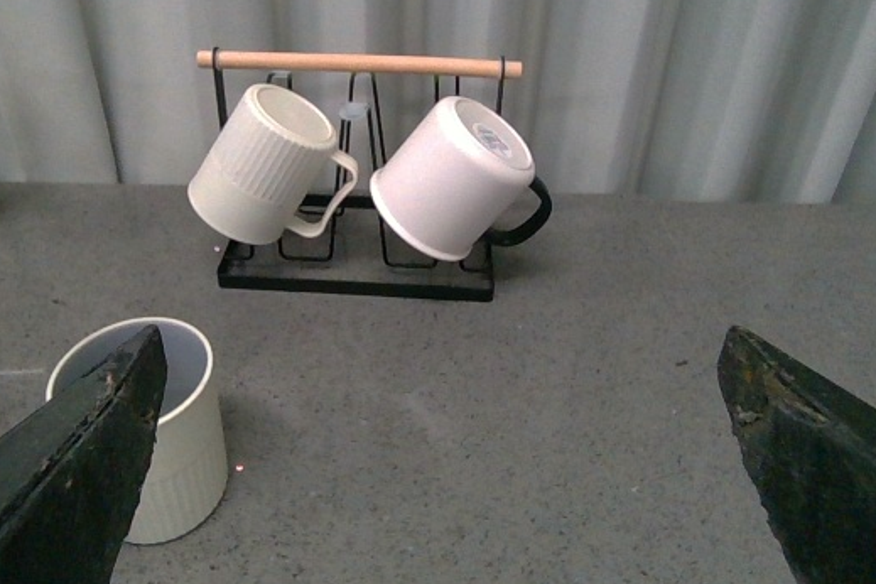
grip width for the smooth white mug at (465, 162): 0.113 metres.
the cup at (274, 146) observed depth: 0.461 metres.
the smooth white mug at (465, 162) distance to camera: 0.446 metres.
